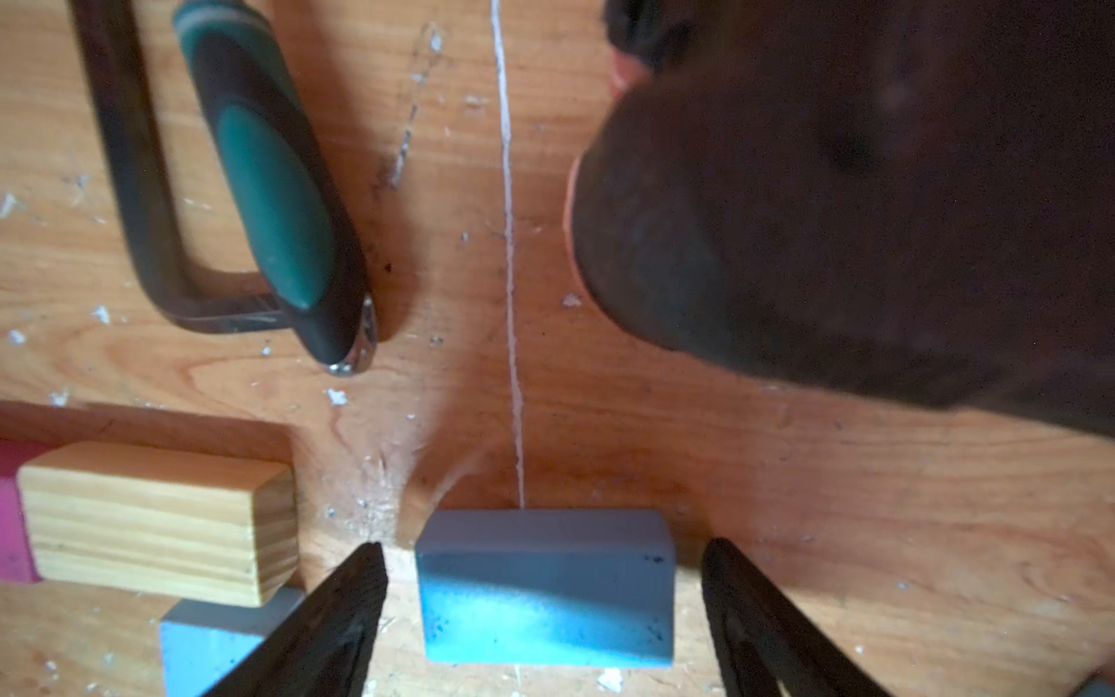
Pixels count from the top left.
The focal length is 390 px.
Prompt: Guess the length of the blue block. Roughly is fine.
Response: 6 cm

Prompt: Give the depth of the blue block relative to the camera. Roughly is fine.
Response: 9 cm

